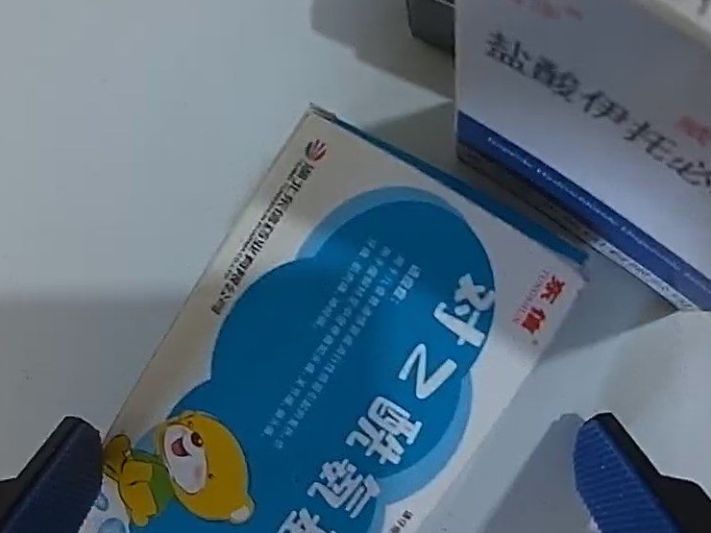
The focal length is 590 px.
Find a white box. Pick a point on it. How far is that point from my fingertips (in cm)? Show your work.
Where the fingertips would meet: at (335, 408), depth ≈ 13.1 cm
White box: at (372, 311), depth ≈ 10.1 cm
Ahead = object depth − fingertip depth = 10.1 − 13.1 = -3.0 cm
Right of the fingertips ≈ 0.6 cm
Down from the fingertips ≈ -2.5 cm
Straight-line distance = √(ahead² + right² + down²) = √((-3.0)² + 0.6² + (-2.5)²) = 4.0 cm
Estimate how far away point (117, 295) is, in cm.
13.4
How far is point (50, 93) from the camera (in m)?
0.143
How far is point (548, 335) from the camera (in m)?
0.096
